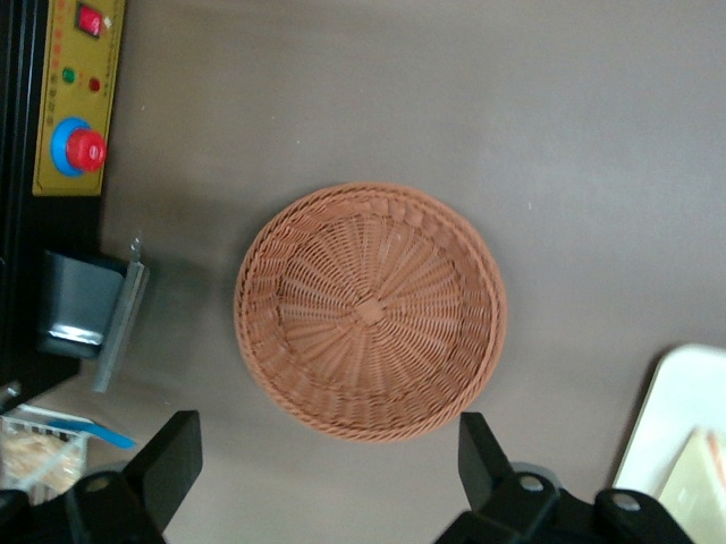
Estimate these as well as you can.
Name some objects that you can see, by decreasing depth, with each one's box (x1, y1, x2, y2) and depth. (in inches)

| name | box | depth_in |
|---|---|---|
| blue plastic utensil | [48, 419, 135, 449] | 23.2 |
| white wire basket | [0, 405, 90, 504] | 22.6 |
| white tray | [614, 345, 726, 496] | 20.3 |
| round wicker basket | [234, 182, 506, 442] | 20.1 |
| black machine with yellow panel | [0, 0, 125, 414] | 15.4 |

